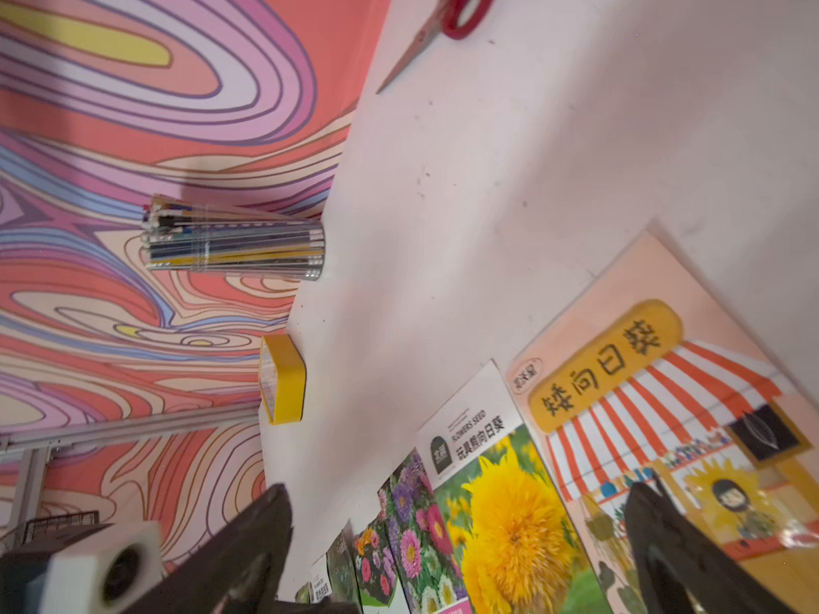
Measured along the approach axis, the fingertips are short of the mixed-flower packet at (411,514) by 136 mm.
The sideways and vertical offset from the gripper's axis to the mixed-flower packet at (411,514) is 47 mm to the left and 206 mm down.
